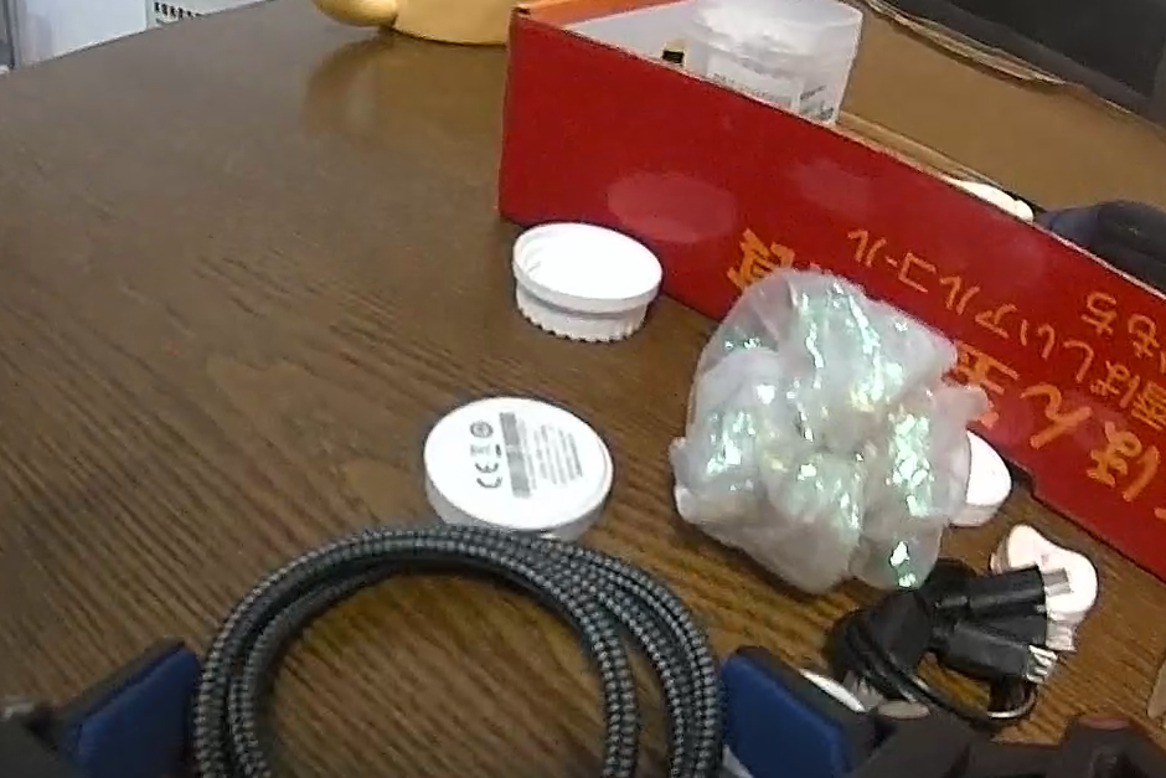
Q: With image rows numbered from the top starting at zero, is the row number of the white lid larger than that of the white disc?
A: No.
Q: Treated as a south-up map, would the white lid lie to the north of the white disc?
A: No.
